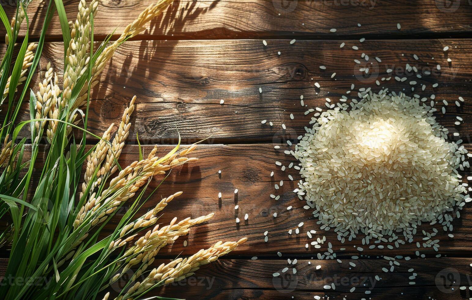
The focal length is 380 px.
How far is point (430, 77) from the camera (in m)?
0.404
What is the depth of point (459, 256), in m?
0.386
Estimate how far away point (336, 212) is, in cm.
38.4
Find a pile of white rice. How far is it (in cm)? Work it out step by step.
Location: (379, 166)
Opposite edges: (301, 167), (467, 163)
Size in the image = sqrt((467 - 301)**2 + (167 - 163)**2) = 166 px
Physical size ~ 16.5 cm
Distance from the camera = focal length * physical size / size in the image = 380 * 16.5 / 166 = 37.8 cm
